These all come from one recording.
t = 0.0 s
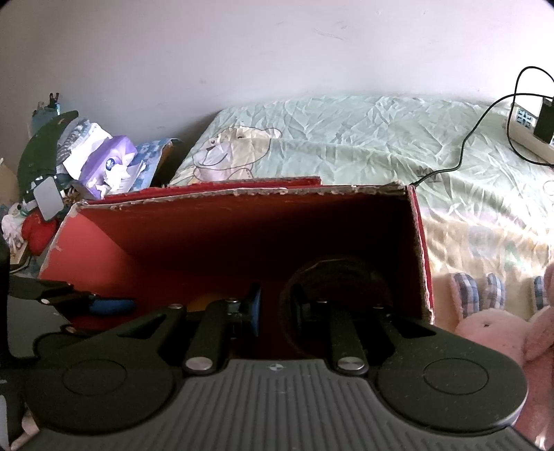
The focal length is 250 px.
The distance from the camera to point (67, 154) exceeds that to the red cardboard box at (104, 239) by 192 mm.
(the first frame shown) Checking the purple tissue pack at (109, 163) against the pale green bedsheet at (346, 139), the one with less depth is the pale green bedsheet.
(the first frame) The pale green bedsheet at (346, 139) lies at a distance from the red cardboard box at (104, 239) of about 360 mm.
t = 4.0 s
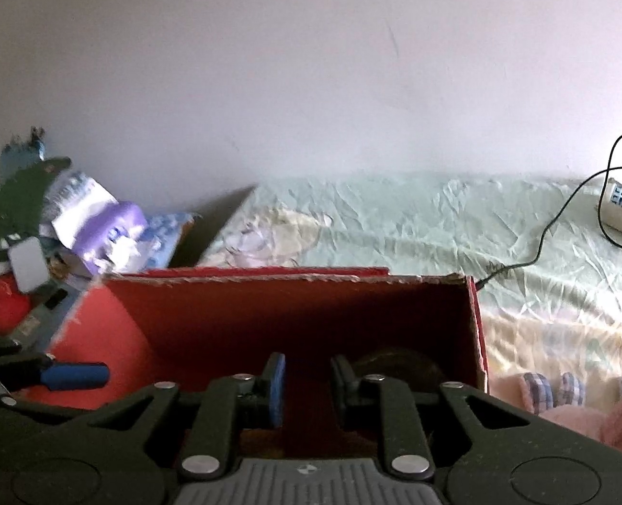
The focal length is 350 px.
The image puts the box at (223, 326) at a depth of 284 mm.
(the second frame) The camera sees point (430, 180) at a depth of 566 mm.
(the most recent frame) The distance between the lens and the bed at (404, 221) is 489 mm.
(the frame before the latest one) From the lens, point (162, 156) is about 519 mm away.
